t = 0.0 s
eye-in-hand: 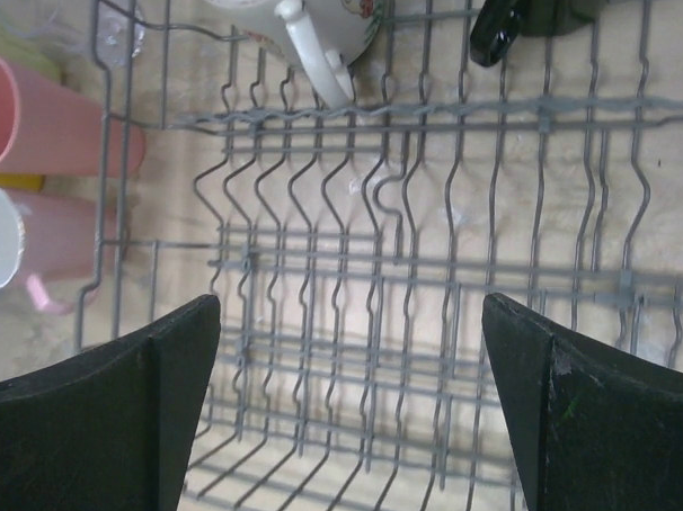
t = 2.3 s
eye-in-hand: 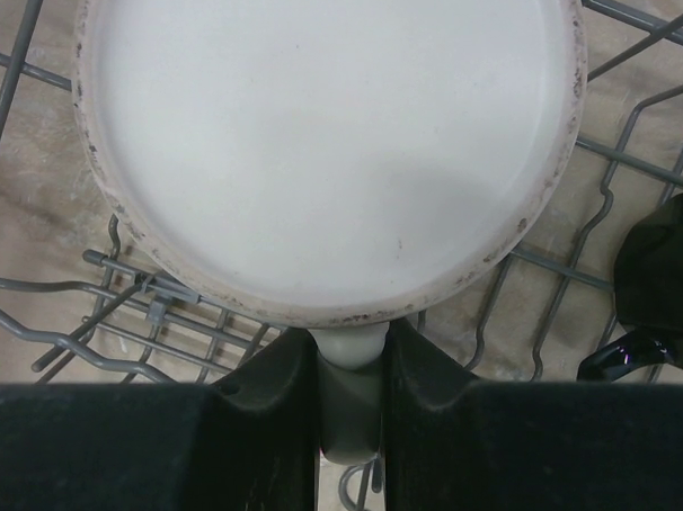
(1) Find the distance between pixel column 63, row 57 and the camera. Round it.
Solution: roughly 21 centimetres
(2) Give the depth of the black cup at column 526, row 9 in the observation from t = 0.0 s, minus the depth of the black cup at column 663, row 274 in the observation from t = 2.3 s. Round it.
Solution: 10 centimetres
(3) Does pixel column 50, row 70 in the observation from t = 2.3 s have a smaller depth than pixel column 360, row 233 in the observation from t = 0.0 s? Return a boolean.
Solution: true
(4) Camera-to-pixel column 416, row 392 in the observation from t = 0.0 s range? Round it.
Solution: roughly 34 centimetres
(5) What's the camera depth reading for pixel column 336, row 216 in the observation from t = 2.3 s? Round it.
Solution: roughly 9 centimetres
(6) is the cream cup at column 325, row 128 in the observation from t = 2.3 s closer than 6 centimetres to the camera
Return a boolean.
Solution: false
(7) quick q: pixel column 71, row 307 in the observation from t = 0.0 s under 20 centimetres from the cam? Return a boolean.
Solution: false
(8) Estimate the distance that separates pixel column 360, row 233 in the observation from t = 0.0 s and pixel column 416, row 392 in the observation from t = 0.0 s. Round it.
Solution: roughly 13 centimetres
